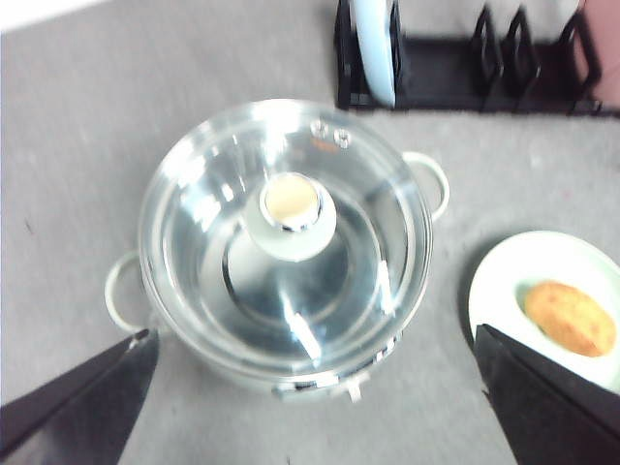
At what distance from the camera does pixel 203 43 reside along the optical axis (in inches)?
23.84

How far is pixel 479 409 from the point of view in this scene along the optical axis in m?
0.47

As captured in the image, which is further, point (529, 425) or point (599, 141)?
point (599, 141)

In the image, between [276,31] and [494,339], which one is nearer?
[494,339]

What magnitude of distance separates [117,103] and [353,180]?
13.15 inches

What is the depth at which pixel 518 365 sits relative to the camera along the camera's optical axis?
9.9cm

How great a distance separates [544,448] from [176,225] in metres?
0.34

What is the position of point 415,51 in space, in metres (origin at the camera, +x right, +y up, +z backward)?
(0.130, 0.253, -0.620)

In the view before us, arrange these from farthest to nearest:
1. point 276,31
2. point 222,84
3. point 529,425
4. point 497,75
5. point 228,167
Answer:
point 276,31 > point 222,84 > point 497,75 > point 228,167 > point 529,425

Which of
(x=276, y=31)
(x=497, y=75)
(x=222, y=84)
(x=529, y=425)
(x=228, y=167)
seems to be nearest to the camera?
(x=529, y=425)

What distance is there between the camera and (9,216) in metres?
0.50

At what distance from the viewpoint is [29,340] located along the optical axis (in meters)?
0.45

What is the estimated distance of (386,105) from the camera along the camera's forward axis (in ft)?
1.77

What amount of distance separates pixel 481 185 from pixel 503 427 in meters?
0.50

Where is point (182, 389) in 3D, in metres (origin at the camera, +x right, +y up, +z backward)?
(-0.142, -0.160, -0.448)

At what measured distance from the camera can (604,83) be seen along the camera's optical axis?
0.55 meters

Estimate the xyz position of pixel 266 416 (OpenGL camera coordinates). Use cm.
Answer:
(-5.6, -18.6, -44.5)

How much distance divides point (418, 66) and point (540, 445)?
595 millimetres

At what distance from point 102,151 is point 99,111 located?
0.06 meters

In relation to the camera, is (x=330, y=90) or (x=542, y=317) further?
(x=330, y=90)

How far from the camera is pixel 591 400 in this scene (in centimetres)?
8.6

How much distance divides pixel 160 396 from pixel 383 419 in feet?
0.74

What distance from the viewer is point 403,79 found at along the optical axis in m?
0.58
